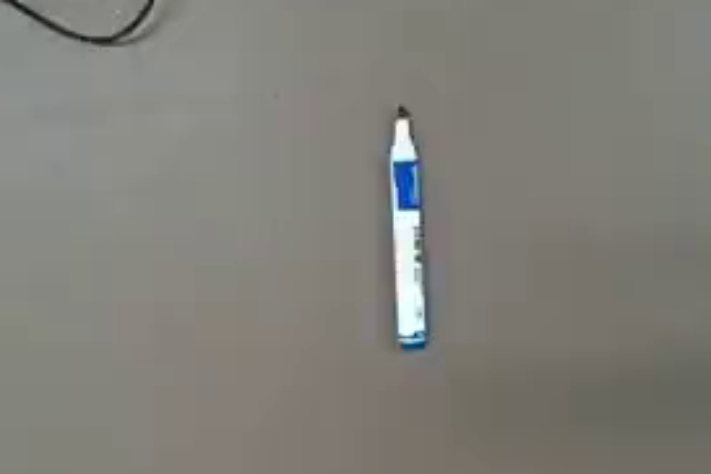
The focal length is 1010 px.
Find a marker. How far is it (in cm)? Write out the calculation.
Location: (404, 157)
Opposite edges: (402, 107), (411, 347)
Size in pixels = √((411 - 402)² + (347 - 107)²) = 240 px
Actual size ≈ 13.5 cm
Depth = focal length × actual size / size in pixels = 1010 × 13.5 / 240 = 56.8 cm
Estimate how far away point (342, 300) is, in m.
0.588
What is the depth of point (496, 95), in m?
0.571
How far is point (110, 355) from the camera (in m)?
0.598
